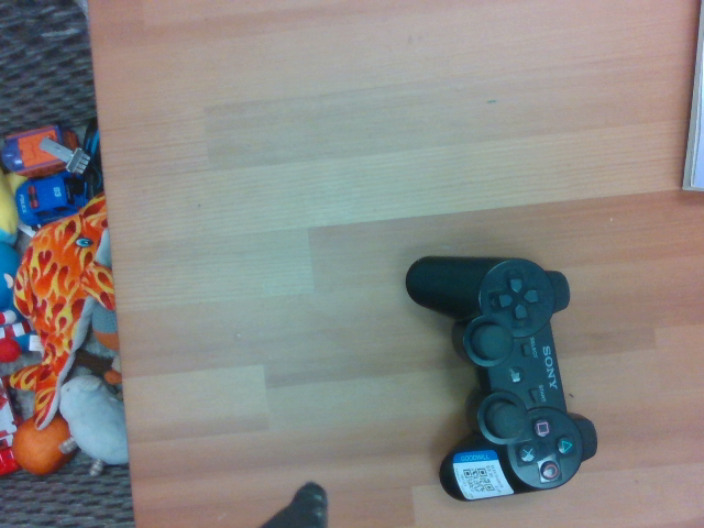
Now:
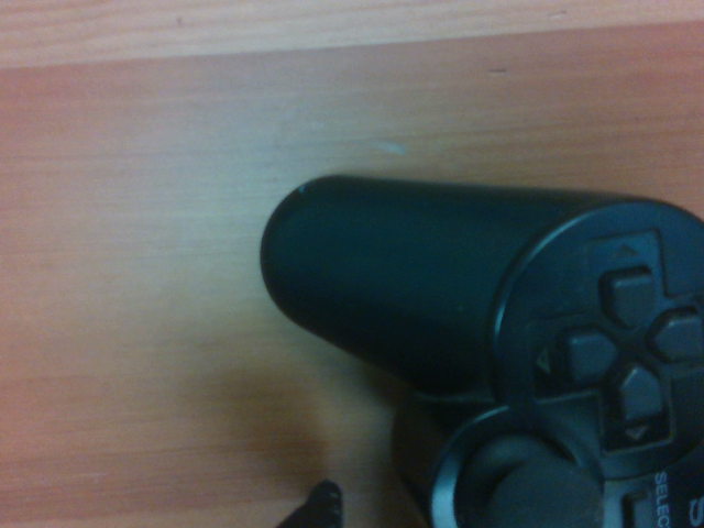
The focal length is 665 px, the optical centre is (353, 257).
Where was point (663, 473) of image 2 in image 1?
[532, 337]
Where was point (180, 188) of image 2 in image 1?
[375, 263]
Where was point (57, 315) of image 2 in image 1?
[334, 307]
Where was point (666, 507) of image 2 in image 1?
[535, 348]
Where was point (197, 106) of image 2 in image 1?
[380, 236]
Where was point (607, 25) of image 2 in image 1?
[515, 205]
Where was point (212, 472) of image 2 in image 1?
[387, 362]
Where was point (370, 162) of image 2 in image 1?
[438, 252]
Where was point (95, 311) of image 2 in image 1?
[346, 305]
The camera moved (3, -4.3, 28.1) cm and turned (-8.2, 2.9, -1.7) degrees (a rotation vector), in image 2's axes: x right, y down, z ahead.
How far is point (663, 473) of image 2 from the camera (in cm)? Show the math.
In image 1: (532, 337)
Lens distortion: small
Without the rotation = (532, 337) rotated by (8.2, -2.9, 1.7) degrees = (494, 246)
Parallax in y = 246 - 473 = -227 px
Pixels from centre = 246 - 257 = -11 px
Depth = (focal length * move down - pixels from centre * move ahead) / parallax = (665 * (-4.3) - (-11) * 28.1) / (-227) = (-2859.5 - (-309.1)) / (-227) = -2550.4 / (-227) = 11.2 cm
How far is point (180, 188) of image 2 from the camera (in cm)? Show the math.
In image 1: (375, 263)
Lens distortion: small
Without the rotation = (375, 263) rotated by (8.2, -2.9, 1.7) degrees = (343, 167)
Parallax in x = 343 - 180 = 163 px
Pixels from centre = 343 - 353 = -10 px
Depth = (focal length * move right - pixels from centre * move ahead) / parallax = (665 * 3 - (-10) * 28.1) / 163 = (1995 - (-281)) / 163 = 2276 / 163 = 14.0 cm
